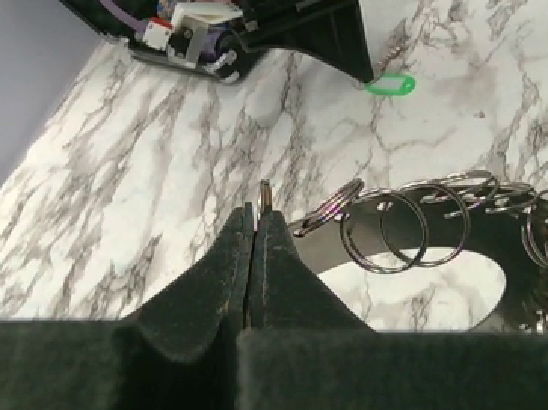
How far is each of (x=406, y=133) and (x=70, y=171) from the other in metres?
0.42

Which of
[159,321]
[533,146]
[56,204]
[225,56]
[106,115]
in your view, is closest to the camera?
[159,321]

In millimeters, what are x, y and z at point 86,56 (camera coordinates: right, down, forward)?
(-278, -221, 864)

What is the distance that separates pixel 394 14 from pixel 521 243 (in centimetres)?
28.3

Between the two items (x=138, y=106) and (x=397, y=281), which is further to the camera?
(x=138, y=106)

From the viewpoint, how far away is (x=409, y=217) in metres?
0.43

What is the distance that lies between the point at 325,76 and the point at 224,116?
0.12 metres

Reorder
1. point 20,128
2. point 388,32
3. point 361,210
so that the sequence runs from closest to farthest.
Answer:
point 361,210
point 388,32
point 20,128

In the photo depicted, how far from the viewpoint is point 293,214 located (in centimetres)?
48.7

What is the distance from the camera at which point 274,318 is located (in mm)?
83

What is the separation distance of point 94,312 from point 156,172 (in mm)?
153

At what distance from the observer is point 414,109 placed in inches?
18.96

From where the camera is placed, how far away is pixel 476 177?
1.368ft

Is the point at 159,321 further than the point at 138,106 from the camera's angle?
No

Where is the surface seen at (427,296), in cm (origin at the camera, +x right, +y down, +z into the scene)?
(10.0, 5.9, 38.9)

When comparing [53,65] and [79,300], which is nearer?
[79,300]

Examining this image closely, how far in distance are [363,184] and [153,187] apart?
235mm

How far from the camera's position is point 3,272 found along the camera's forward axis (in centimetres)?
65.5

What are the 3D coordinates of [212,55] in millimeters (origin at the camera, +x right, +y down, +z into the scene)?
(-65, -158, 612)

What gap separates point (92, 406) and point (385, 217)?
412 millimetres

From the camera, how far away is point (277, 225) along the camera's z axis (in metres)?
0.13

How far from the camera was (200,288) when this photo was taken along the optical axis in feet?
0.31

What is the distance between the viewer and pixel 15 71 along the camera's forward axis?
2.579 feet
